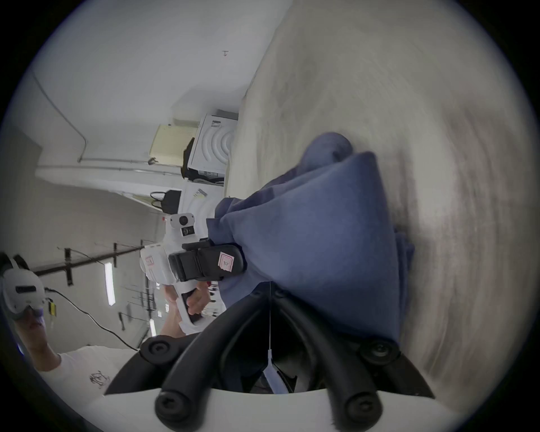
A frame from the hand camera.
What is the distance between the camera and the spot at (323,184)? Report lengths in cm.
7.8 cm.
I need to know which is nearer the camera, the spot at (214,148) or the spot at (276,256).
The spot at (276,256).
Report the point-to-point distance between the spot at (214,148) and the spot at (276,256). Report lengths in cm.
128.4 cm.
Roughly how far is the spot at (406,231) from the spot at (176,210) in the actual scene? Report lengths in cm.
135.1 cm.
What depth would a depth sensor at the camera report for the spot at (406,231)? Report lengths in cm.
5.2 cm.
